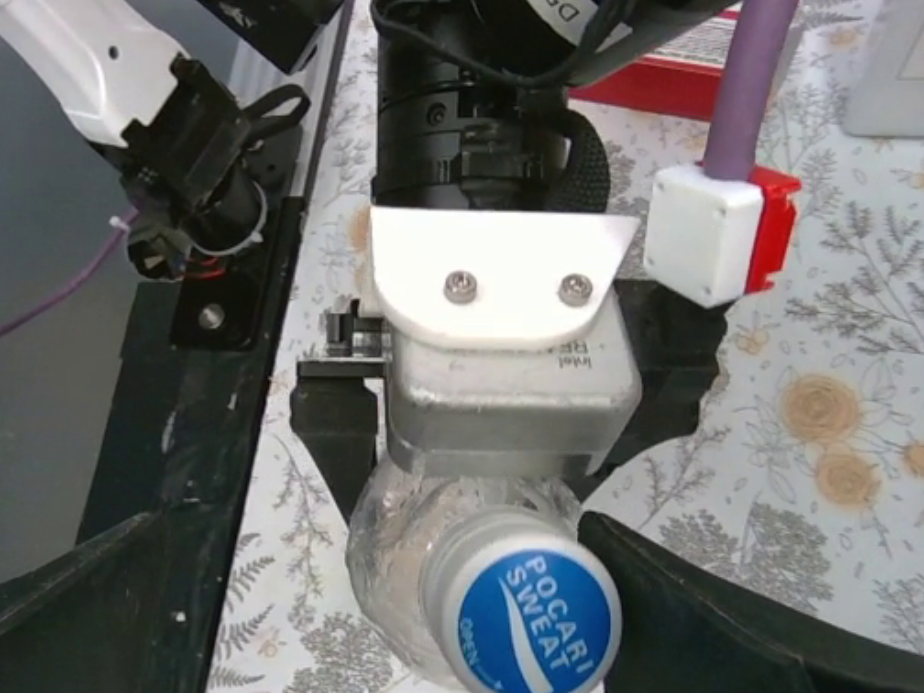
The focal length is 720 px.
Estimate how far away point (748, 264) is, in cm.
11.3
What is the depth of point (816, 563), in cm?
37.3
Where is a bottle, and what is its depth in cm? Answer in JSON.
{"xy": [475, 582], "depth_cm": 11.2}
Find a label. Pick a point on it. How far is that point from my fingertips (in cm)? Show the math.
Where the fingertips would meet: pixel (369, 531), depth ≈ 14.9 cm
Label: pixel (536, 615), depth ≈ 11.1 cm
Forward = object depth - fingertip depth = 11.1 - 14.9 = -3.8 cm
Right of the fingertips ≈ 2.6 cm
Down from the fingertips ≈ 0.8 cm
Total distance = √(forward² + right² + down²) = √((-3.8)² + 2.6² + 0.8²) = 4.7 cm
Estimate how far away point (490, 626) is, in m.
0.112
